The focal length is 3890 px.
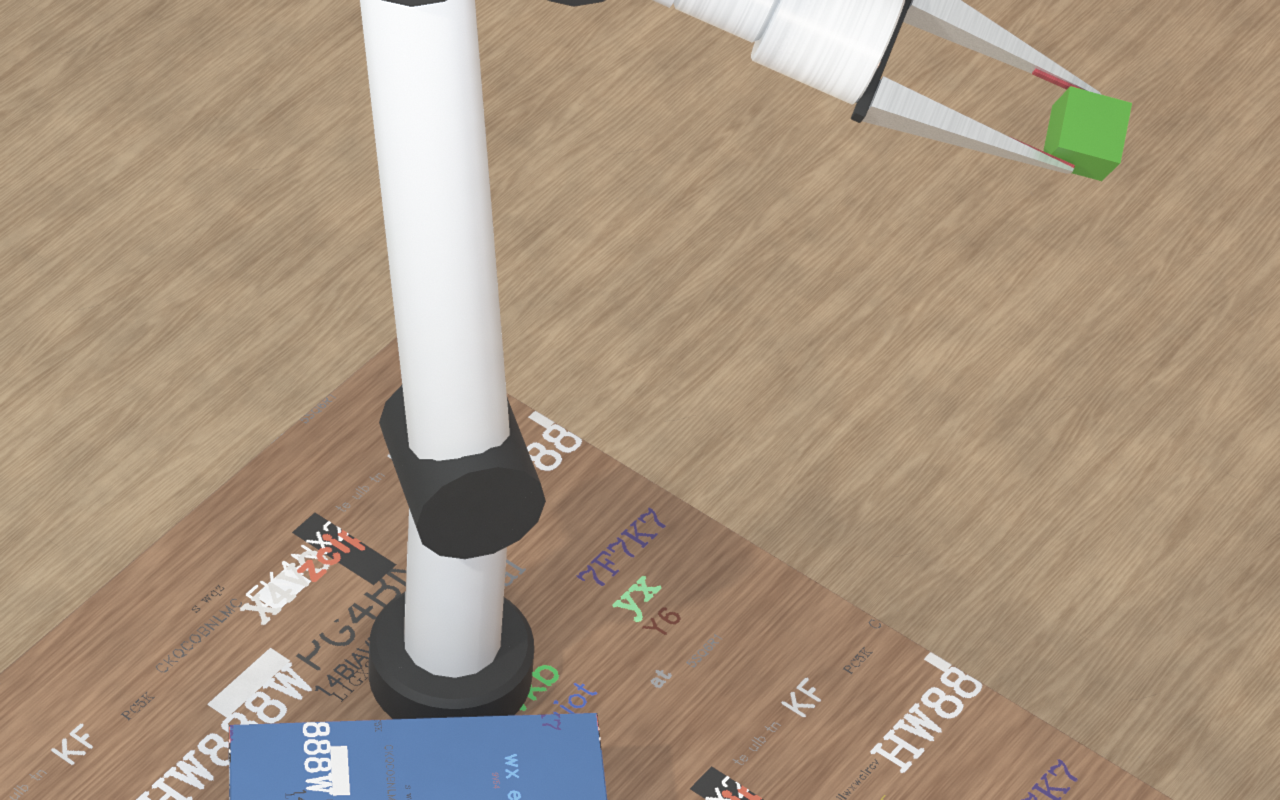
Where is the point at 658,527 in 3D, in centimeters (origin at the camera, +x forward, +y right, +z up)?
(235.5, 1.1, -7.7)

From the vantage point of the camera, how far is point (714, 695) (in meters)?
2.27

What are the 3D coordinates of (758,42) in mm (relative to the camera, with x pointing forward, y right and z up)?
(2073, 63, 190)

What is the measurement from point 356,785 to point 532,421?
363mm

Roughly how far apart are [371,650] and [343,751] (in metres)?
0.11

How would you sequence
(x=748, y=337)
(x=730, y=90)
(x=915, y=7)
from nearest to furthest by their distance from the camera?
(x=915, y=7) < (x=748, y=337) < (x=730, y=90)

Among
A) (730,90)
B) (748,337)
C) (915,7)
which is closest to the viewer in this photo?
(915,7)

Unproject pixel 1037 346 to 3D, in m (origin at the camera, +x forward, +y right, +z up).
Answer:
(3.399, 0.347, 0.047)

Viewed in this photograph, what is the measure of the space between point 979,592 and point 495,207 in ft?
1.94

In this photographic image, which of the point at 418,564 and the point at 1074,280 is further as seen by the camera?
the point at 1074,280

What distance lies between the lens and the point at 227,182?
11.382 feet

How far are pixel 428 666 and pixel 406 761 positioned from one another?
0.331ft

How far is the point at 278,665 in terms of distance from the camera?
226.1 centimetres

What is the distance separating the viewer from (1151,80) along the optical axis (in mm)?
3650

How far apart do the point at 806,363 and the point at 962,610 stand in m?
0.30

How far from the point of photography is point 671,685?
227.2 cm

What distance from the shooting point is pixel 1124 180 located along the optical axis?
355.3 centimetres

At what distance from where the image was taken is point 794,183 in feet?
11.55

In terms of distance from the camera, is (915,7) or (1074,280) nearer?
(915,7)

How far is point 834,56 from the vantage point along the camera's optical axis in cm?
204.8

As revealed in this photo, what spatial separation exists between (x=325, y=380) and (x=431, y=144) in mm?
1420

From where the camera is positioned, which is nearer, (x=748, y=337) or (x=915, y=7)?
(x=915, y=7)

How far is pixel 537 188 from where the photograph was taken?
11.456 ft
